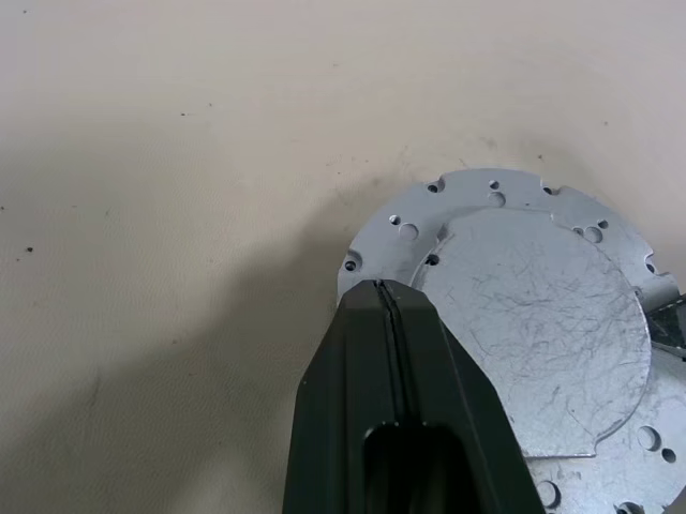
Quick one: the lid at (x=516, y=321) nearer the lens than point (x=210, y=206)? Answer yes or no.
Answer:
yes
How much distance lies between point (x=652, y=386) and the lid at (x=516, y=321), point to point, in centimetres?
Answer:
Straight line: 3.4 centimetres.
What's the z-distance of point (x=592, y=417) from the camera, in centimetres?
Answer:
Its depth is about 9.1 centimetres.
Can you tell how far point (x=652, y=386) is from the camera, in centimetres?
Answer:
It's 9.5 centimetres away.
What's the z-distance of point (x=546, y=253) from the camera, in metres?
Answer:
Roughly 0.105 metres.
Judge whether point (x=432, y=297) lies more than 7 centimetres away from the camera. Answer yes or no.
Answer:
yes
